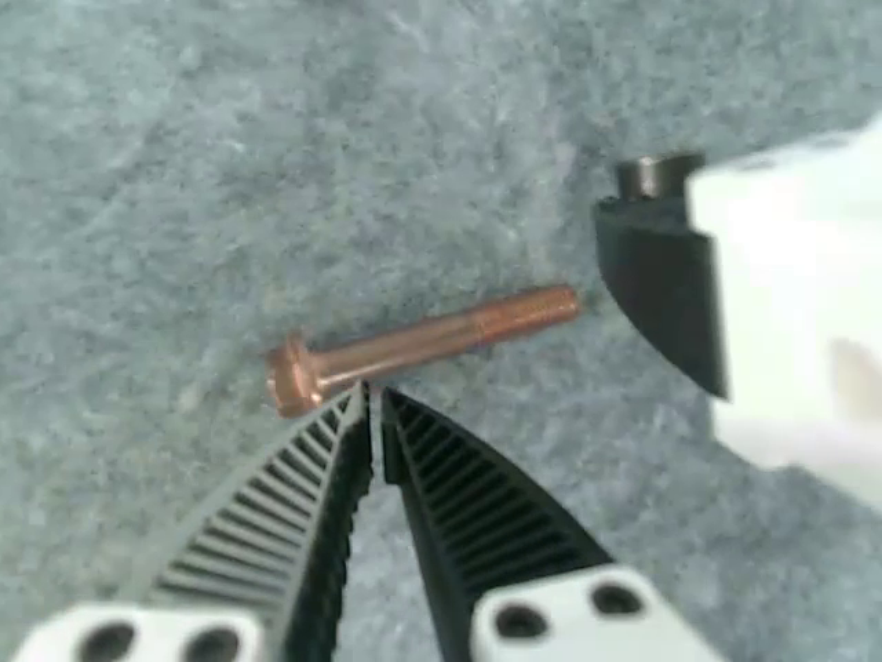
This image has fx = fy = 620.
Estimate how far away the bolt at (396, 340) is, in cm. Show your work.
True size ≈ 7.1 cm
Opposite edges: (267, 386), (546, 287)
Size in pixels = √((546 − 267)² + (386 − 287)²) = 296 px
Depth = focal length × true size ÷ size in pixels = 620 × 7.1 ÷ 296 = 14.9 cm
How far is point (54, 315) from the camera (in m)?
0.143
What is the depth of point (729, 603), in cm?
16.7
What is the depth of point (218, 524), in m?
0.091
